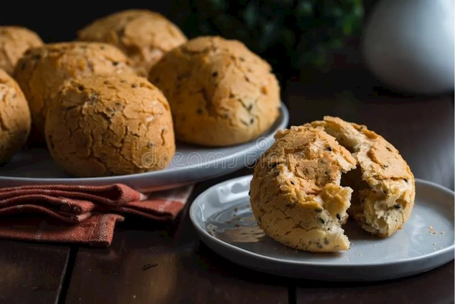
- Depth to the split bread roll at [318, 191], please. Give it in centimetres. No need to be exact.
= 61
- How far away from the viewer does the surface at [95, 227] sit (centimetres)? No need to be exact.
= 65
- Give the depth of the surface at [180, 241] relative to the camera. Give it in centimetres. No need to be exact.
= 65
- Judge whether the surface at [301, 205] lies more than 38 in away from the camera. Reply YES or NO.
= NO
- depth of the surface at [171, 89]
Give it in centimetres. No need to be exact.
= 77
